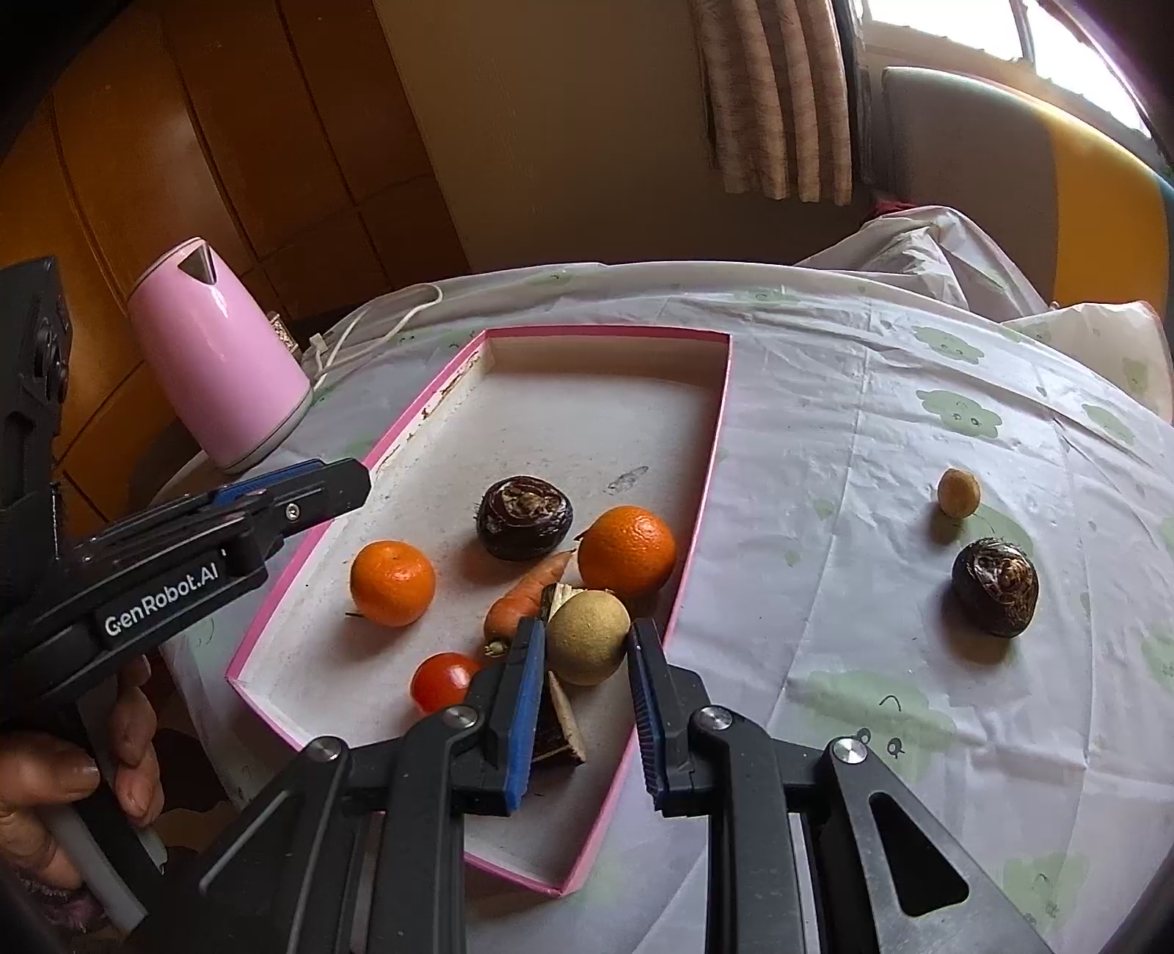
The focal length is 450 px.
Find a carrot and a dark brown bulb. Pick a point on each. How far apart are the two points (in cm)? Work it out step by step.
Carrot: pixel (523, 596), depth ≈ 17.9 cm
Dark brown bulb: pixel (523, 516), depth ≈ 19.9 cm
Gap in the image plane ≈ 3.2 cm
Depth gap = 19.9 − 17.9 = 2.0 cm
Distance = √(gap in the image plane² + depth gap²) = √(3.2² + 2.0²) = 3.8 cm
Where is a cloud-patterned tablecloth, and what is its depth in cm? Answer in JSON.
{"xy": [881, 411], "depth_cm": 23.0}
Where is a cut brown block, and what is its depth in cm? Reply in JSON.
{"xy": [559, 723], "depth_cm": 12.7}
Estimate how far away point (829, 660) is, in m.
0.15
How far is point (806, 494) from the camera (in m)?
0.21
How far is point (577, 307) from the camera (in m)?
0.37
